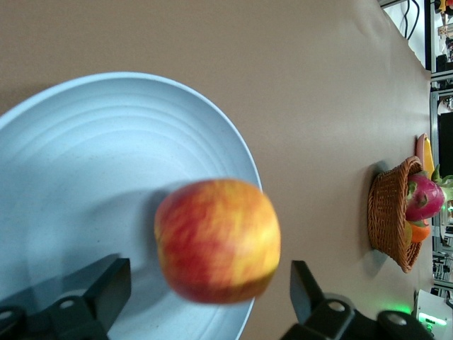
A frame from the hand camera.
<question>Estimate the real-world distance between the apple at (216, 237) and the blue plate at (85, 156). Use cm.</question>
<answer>8.1 cm</answer>
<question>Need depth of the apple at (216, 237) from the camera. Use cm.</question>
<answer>13.3 cm</answer>
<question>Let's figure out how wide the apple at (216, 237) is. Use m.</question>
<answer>0.067 m</answer>
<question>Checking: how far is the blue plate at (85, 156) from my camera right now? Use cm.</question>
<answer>14.5 cm</answer>
